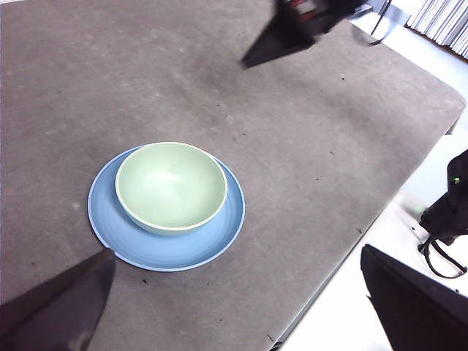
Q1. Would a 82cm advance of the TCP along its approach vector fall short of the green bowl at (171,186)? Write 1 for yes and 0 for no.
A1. 0

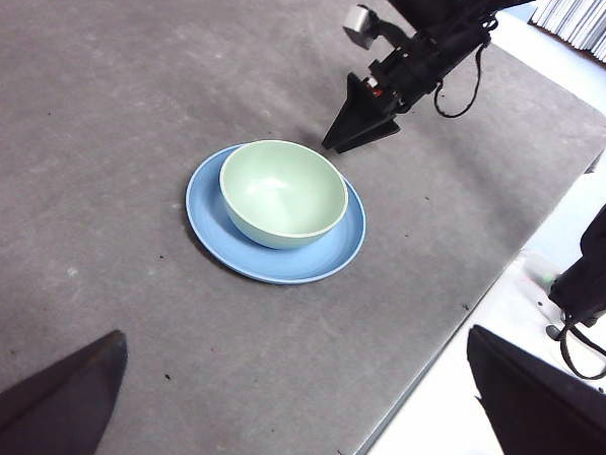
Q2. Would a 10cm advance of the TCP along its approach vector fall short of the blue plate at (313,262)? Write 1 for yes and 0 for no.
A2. 1

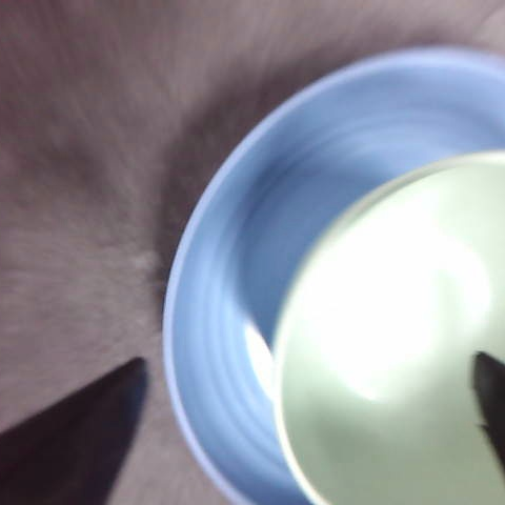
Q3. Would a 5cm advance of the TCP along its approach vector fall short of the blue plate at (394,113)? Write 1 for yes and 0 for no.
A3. 1

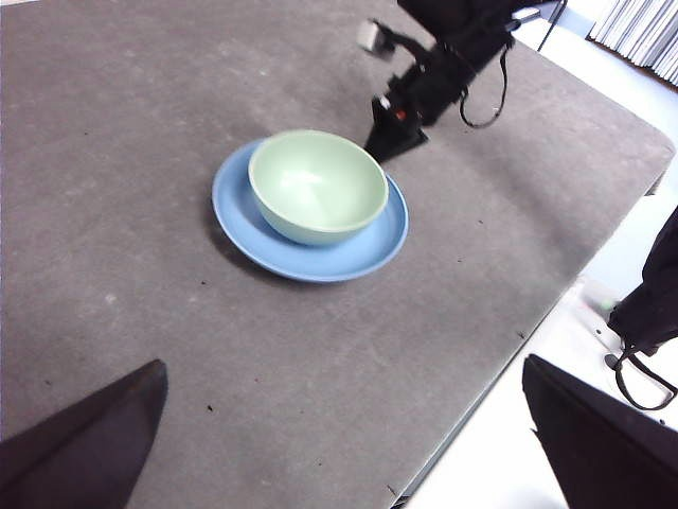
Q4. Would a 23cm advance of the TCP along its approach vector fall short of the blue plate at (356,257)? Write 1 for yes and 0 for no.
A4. 1

